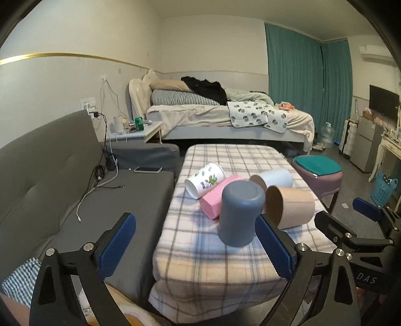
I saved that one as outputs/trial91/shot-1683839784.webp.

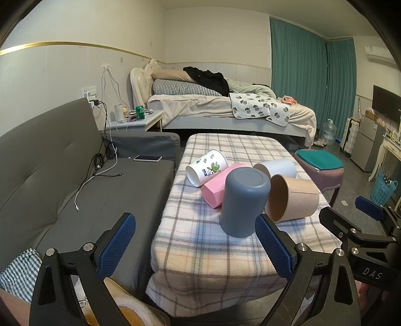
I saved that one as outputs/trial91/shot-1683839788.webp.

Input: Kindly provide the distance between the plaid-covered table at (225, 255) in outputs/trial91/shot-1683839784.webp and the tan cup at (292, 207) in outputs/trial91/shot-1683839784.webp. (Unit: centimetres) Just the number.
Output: 13.9
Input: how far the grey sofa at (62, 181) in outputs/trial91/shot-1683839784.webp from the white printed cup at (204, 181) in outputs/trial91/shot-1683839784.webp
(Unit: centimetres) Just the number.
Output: 70.2
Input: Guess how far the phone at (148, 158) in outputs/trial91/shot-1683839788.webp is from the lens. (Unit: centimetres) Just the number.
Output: 89.6
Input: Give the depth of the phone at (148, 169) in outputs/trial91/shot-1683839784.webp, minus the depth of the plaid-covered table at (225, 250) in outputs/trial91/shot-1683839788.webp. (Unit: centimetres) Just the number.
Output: 69.7
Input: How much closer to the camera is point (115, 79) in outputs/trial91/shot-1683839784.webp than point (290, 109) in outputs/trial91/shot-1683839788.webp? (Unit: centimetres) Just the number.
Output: 22.2
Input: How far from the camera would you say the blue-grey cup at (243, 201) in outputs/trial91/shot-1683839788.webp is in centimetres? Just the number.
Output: 19.6
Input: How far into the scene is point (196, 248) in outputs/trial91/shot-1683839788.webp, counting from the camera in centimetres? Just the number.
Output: 22.3
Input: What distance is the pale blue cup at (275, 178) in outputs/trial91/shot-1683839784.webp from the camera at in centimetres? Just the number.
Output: 31.2
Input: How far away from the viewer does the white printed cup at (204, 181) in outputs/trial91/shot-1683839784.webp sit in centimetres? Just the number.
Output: 34.5
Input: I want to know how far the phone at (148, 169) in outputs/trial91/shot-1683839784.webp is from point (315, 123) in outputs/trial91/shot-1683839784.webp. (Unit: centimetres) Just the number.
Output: 384.4
